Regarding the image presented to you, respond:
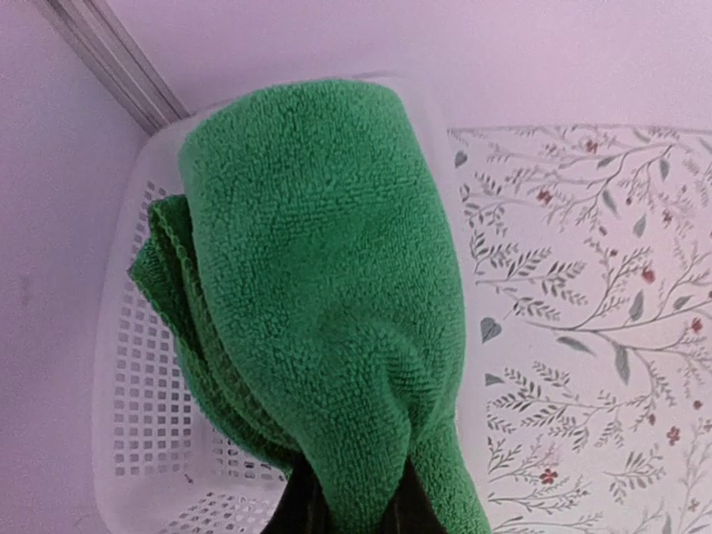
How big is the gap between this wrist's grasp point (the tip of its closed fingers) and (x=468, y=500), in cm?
3.6

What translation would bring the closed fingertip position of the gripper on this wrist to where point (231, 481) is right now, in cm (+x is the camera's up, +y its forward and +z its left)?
(-13.9, 18.8, 10.6)

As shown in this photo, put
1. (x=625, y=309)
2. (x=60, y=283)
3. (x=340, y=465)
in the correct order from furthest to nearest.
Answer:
1. (x=625, y=309)
2. (x=60, y=283)
3. (x=340, y=465)

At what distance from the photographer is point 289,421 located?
0.068 meters

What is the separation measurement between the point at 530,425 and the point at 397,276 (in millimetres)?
258

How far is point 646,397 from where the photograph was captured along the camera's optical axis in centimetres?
24.5

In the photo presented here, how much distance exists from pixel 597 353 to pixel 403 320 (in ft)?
0.923

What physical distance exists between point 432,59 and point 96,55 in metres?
0.279

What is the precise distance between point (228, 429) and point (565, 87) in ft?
1.247

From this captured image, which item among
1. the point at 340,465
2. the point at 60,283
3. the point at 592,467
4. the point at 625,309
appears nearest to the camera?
the point at 340,465

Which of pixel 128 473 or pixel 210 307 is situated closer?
pixel 210 307

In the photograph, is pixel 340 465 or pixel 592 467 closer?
pixel 340 465

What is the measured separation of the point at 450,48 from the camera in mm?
271

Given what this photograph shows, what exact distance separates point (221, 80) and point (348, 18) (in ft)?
0.414

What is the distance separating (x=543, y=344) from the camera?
0.282 meters

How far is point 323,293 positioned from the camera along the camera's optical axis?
76 millimetres

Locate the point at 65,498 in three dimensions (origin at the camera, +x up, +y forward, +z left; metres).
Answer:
(-0.162, 0.172, 0.197)

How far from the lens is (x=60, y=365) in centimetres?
20.2

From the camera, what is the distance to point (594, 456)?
239 mm

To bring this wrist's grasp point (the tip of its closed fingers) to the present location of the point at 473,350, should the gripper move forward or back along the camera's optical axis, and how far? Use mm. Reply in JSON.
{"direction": "forward", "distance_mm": 197}

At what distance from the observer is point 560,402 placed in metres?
0.262

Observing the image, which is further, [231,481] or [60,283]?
[231,481]

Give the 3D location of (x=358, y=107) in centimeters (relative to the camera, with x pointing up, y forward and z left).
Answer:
(3.6, 8.3, -0.1)

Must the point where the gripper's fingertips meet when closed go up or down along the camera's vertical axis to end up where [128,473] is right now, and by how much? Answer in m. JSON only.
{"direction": "down", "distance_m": 0.109}

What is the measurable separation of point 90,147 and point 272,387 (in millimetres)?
287

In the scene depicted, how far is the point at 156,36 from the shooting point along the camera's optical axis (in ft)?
0.789

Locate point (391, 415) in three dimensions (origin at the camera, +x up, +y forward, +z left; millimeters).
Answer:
(-29, 68, -7)
